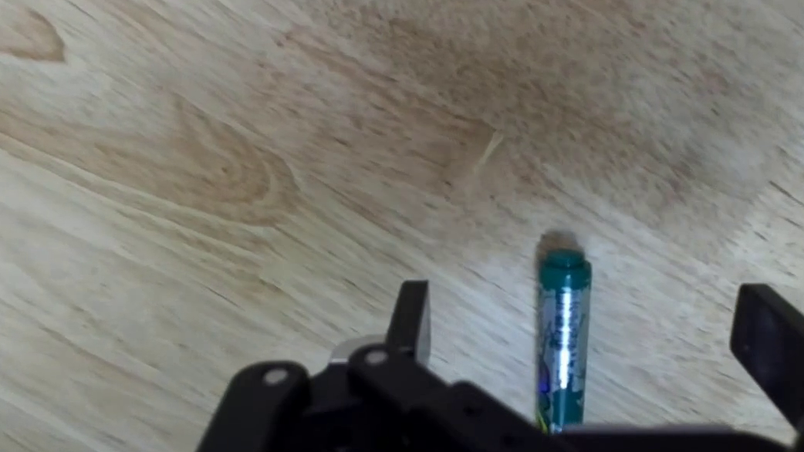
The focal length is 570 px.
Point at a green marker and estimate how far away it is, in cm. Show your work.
Location: (564, 341)
Opposite edges: (536, 339), (588, 341)
Span in the image = sqrt((588 - 536)^2 + (341 - 339)^2) = 52 px
Actual span: about 2.0 cm
Depth = focal length * actual span / span in the image = 570 * 2.0 / 52 = 21.9 cm
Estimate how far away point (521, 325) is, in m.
0.227
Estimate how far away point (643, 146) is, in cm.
21.4
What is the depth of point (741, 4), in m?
0.205
